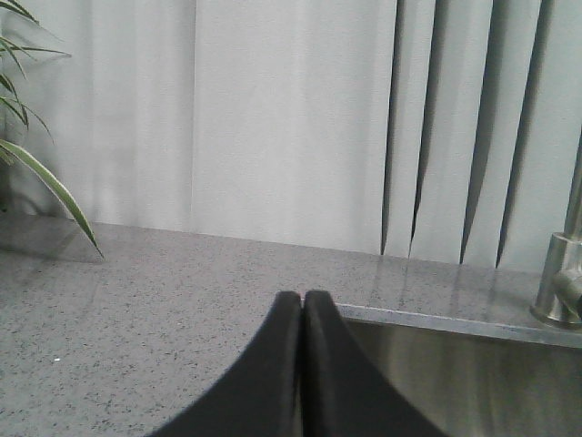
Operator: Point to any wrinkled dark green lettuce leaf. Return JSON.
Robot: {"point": null}
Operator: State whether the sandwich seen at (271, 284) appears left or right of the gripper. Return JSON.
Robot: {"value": null}
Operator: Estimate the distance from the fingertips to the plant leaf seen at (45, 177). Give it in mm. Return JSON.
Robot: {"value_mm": 432}
